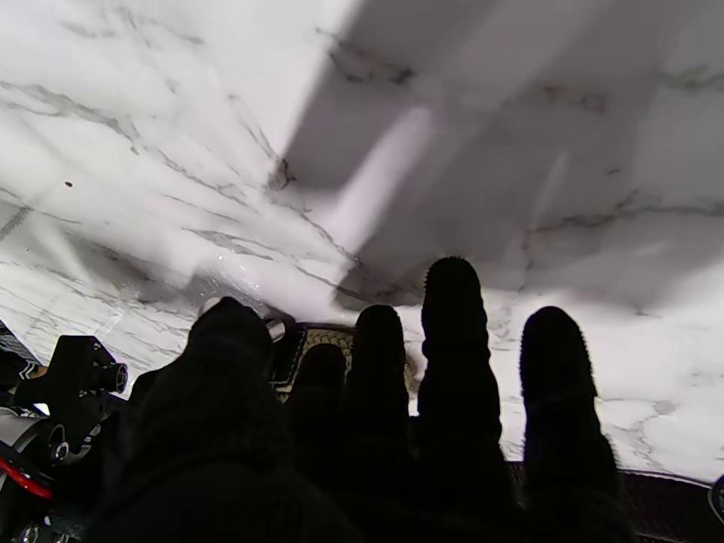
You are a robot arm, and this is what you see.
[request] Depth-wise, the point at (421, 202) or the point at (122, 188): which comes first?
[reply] The point at (421, 202).
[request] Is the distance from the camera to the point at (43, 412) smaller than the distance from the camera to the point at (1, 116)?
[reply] No.
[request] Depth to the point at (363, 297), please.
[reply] 17.0 centimeters.
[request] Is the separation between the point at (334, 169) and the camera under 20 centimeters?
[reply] Yes.
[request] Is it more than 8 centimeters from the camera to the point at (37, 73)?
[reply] Yes.
